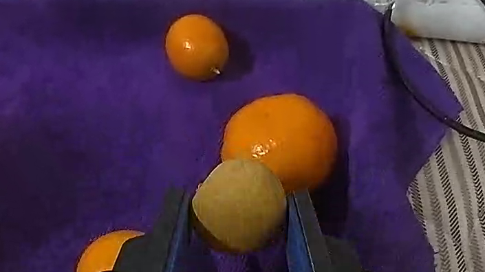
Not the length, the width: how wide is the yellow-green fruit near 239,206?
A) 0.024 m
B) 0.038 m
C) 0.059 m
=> A)
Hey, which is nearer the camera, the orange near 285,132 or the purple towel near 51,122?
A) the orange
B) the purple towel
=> A)
